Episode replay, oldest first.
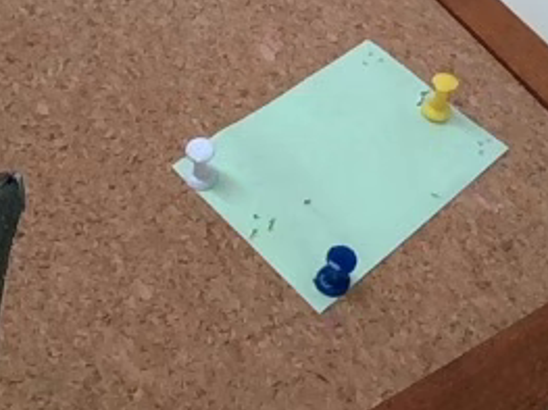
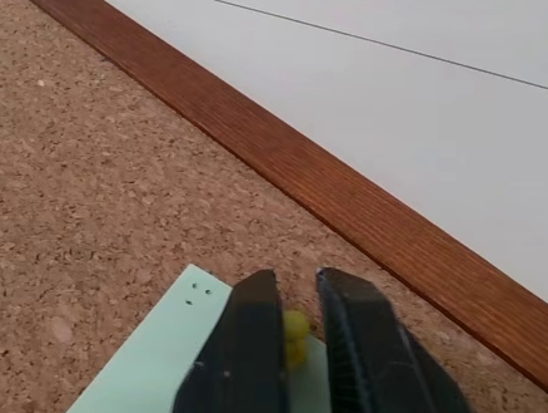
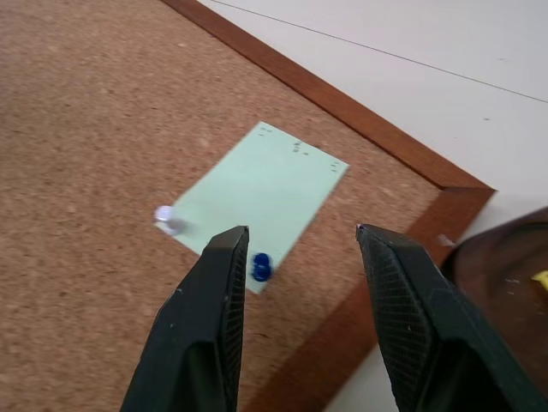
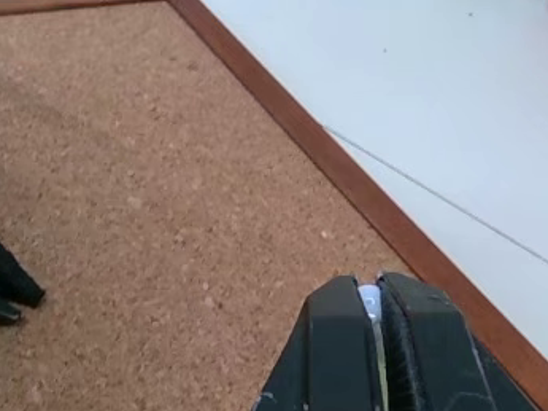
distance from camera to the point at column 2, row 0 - 31.5 cm
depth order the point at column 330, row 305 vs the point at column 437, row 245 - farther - the point at column 437, row 245
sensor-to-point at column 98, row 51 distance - 30.3 cm
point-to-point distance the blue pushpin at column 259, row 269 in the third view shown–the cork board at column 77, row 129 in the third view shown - 11.3 cm
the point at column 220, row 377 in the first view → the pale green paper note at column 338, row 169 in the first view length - 6.2 cm
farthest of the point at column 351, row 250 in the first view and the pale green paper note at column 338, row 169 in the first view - the pale green paper note at column 338, row 169 in the first view
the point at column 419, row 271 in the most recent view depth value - 23.5 cm
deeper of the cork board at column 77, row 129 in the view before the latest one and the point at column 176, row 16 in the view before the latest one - the point at column 176, row 16 in the view before the latest one
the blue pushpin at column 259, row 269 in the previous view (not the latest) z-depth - 11.6 cm
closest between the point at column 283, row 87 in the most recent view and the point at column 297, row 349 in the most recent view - the point at column 297, row 349 in the most recent view
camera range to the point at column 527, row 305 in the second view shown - 10.8 cm
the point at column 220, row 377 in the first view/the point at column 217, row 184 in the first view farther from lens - the point at column 217, row 184 in the first view
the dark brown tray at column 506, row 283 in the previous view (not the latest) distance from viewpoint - 12.6 cm
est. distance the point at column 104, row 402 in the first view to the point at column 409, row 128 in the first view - 10.5 cm
